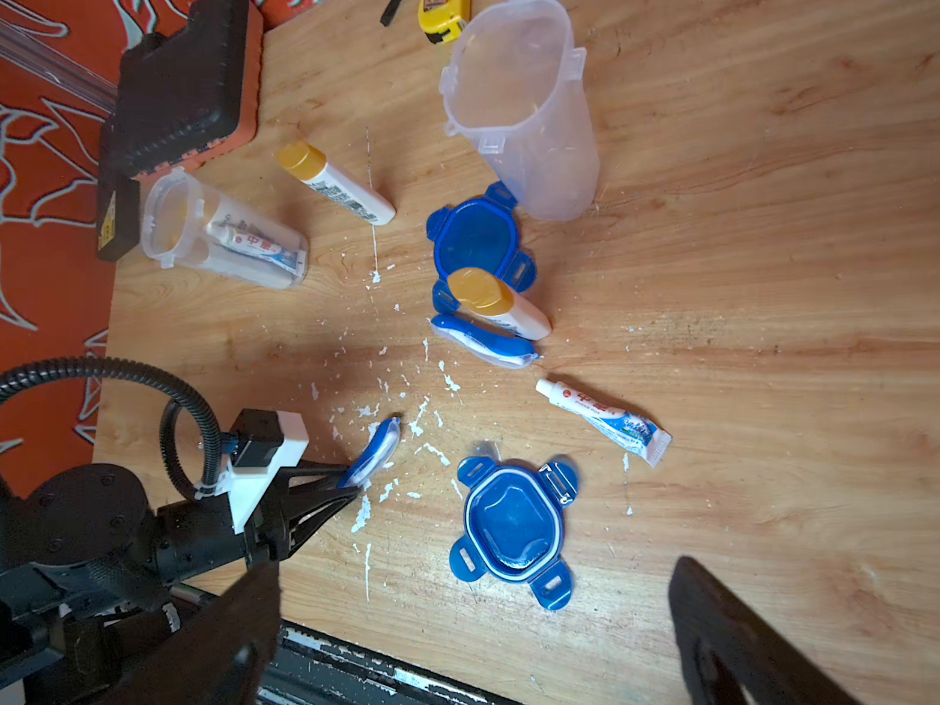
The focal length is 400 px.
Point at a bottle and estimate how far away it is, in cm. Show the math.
Location: (298, 156)
Edges: (283, 147), (389, 220)
Size in pixels = √((389 − 283)² + (220 − 147)²) = 129 px
True size ≈ 11.7 cm
Distance from the camera = focal length × true size ÷ size in pixels = 400 × 11.7 ÷ 129 = 36.3 cm
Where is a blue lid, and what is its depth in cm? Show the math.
Location: (474, 233)
Edges: (434, 259), (518, 234)
Size in pixels = √((518 − 434)² + (259 − 234)²) = 88 px
True size ≈ 8.6 cm
Distance from the camera = focal length × true size ÷ size in pixels = 400 × 8.6 ÷ 88 = 39.1 cm
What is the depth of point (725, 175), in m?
0.301
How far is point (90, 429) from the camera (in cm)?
68.8
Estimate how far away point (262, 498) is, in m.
0.342
